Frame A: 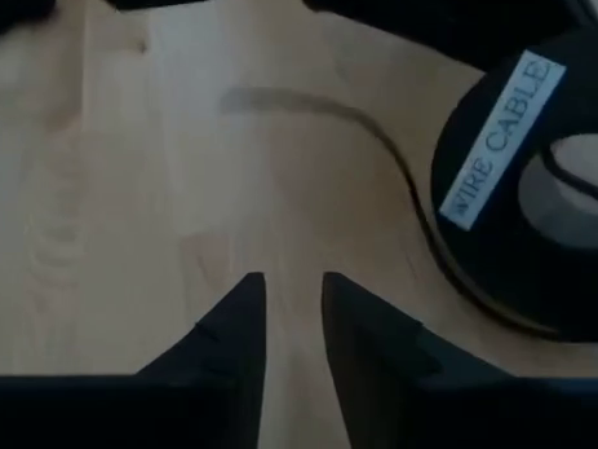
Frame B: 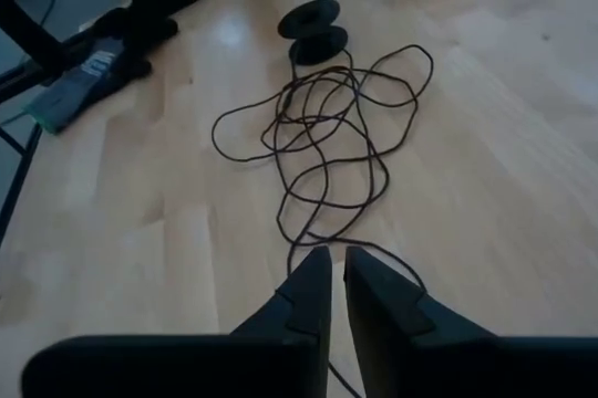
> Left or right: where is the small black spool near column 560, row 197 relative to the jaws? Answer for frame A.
right
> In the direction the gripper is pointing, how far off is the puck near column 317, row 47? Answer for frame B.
311mm
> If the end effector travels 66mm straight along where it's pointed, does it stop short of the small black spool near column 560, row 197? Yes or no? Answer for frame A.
no
